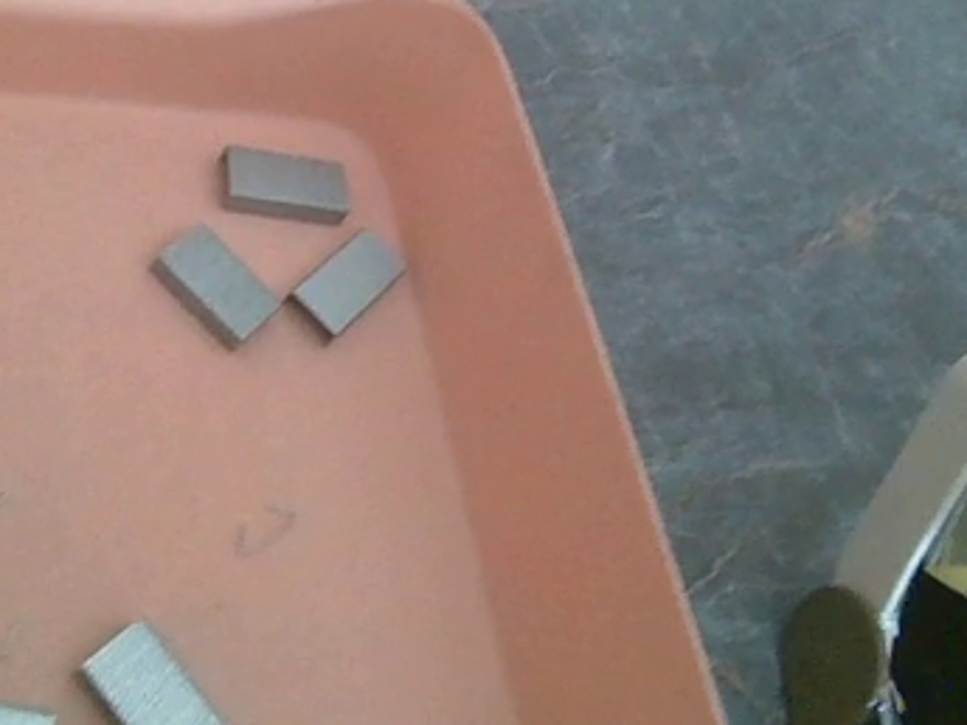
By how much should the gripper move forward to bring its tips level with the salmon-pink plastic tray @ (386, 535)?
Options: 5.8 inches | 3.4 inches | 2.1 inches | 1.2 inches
3.4 inches
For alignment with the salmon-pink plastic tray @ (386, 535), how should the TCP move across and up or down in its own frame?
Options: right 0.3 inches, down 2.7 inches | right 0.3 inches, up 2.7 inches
right 0.3 inches, down 2.7 inches
